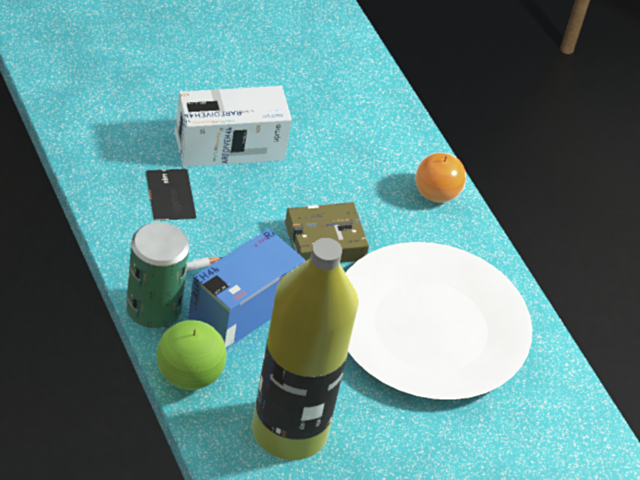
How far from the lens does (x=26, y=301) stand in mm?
3133

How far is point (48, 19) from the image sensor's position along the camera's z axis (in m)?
2.458

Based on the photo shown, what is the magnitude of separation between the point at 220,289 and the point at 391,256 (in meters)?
0.257

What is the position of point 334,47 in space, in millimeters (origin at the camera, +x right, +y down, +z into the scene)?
(20, -266, 2498)

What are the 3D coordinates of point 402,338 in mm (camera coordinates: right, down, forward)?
(99, 118, 2164)

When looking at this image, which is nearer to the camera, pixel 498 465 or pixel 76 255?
pixel 498 465

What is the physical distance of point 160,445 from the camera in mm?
2971

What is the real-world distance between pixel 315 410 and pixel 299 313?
156mm

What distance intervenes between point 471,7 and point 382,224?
161.6 centimetres

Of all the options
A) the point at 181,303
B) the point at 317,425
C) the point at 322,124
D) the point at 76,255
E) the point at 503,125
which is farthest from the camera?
the point at 503,125

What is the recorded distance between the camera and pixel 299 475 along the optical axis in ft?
6.620

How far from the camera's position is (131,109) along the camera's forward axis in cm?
236.5

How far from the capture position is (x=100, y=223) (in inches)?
87.66

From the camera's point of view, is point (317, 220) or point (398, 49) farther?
point (398, 49)

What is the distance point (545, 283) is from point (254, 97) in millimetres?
1164

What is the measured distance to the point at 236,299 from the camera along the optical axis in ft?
6.798

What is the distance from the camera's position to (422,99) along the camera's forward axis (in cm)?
360.7
